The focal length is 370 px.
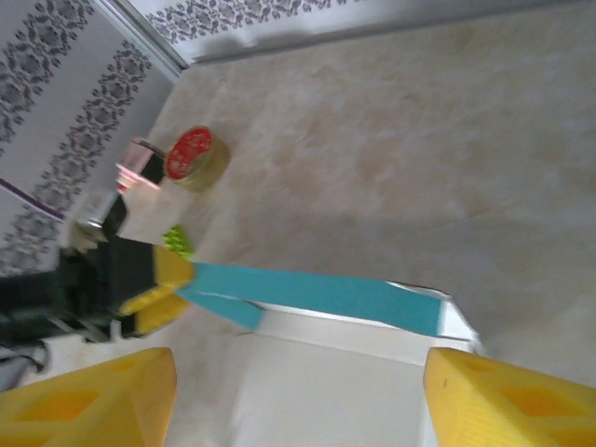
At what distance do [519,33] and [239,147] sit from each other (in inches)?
15.09

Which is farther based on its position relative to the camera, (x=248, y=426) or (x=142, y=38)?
(x=142, y=38)

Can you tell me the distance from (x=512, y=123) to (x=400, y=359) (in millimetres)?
259

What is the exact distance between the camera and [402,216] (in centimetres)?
38.4

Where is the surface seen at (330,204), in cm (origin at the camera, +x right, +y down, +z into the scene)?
(3.8, -2.7, 43.6)

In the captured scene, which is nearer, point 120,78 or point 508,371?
point 508,371

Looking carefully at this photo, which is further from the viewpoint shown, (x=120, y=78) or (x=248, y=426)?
(x=120, y=78)

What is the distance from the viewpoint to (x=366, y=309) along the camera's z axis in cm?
22.3

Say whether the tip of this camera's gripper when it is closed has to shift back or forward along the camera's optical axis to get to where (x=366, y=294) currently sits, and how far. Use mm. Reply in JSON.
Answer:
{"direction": "forward", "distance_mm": 134}

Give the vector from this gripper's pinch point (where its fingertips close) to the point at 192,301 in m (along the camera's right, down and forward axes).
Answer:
(-0.097, 0.032, 0.238)

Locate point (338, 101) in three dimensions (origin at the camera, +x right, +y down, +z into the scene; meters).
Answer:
(0.055, -0.172, 0.498)

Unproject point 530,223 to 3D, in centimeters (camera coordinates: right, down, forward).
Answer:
(20.5, -0.3, 32.1)

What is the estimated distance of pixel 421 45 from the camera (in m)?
0.467

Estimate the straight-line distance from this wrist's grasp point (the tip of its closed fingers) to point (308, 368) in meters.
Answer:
0.293

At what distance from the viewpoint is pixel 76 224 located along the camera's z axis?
31.8 centimetres

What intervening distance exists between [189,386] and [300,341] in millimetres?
153

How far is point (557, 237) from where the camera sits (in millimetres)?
307

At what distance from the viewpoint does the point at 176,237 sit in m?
0.531

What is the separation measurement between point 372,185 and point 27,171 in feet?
1.903

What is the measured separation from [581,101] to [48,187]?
0.771 meters

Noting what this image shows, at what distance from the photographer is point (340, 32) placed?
56.4 centimetres

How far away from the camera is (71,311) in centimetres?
26.1

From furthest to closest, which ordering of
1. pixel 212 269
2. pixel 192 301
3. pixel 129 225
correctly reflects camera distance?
1. pixel 129 225
2. pixel 192 301
3. pixel 212 269

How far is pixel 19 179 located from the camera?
0.606m

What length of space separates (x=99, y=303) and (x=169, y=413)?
21.7 centimetres

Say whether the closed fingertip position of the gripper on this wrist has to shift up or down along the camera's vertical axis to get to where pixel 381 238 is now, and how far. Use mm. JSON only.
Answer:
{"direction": "up", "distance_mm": 23}

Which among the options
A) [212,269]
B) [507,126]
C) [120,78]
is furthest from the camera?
[120,78]
